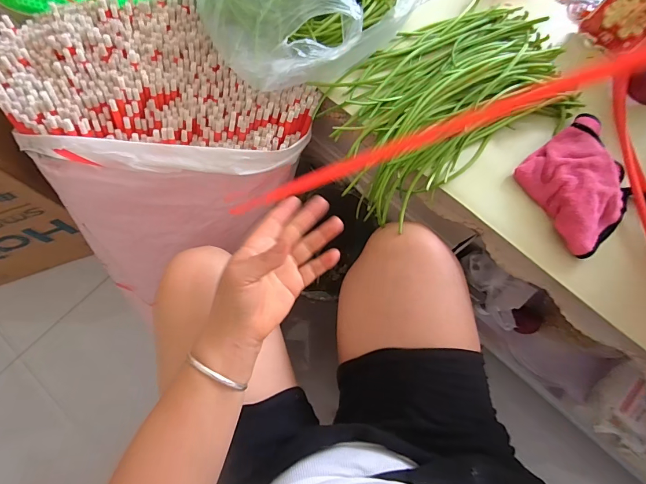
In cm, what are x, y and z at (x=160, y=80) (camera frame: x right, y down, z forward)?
(-23.3, -23.0, 48.9)

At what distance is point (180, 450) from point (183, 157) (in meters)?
0.340

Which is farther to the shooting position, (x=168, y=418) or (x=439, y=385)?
(x=439, y=385)

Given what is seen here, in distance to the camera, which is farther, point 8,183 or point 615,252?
point 8,183

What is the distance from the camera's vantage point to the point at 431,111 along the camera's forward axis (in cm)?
49.4

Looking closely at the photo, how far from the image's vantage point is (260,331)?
1.149 feet

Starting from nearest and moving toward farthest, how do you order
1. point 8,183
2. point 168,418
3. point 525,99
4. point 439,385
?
point 168,418 < point 439,385 < point 525,99 < point 8,183

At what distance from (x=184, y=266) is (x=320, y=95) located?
0.303 m

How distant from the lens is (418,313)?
45.3 cm

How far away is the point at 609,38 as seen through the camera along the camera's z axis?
0.557 meters

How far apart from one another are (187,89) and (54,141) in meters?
0.191

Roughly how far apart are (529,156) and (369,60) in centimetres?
25.9

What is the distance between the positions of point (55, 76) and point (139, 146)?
0.508ft

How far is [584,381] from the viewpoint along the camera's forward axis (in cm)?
76.0

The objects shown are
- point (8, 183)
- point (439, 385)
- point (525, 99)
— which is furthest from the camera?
point (8, 183)

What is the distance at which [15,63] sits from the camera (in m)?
0.452

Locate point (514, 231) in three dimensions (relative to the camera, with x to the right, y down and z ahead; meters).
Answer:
(0.250, -0.015, 0.487)

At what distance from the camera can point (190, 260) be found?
0.451 meters

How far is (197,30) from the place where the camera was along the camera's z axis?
0.512m

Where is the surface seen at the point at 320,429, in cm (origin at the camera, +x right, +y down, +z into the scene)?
(-0.5, 21.6, 42.5)

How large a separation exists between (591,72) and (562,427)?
2.542 ft

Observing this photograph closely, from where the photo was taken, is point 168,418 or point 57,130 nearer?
point 168,418

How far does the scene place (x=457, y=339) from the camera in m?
0.454
